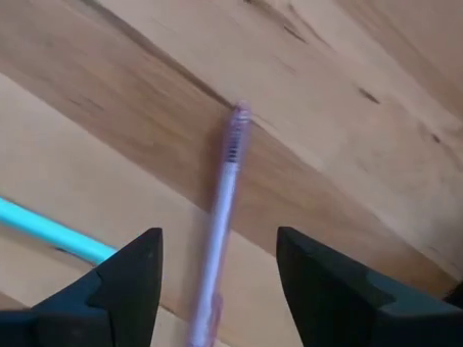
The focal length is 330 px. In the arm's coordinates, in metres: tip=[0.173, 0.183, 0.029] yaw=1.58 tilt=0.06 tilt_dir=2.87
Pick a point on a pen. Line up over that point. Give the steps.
Pen: at (218, 225)
Going straight down, the gripper lands at: (214, 198)
Offset right in the picture: about 0.002 m
Offset up in the picture: about -0.012 m
Picture right, in the arm's axes = (cos(yaw), sin(yaw)) = (cos(1.58), sin(1.58)) = (-0.009, 1.000)
Picture up, in the arm's axes = (-sin(yaw), cos(yaw)) = (-1.000, -0.009)
Move = offset right * picture right + offset up * picture up = 0.002 * (-0.009, 1.000) + (-0.012) * (-1.000, -0.009) = (0.012, 0.002) m
New position = tip + move = (0.173, 0.183) + (0.012, 0.002) = (0.185, 0.185) m
Distance to move = sqrt(0.012^2 + 0.002^2) = 0.012 m
Lined up before moving (within 0.02 m)? 0.012 < 0.02, so yes
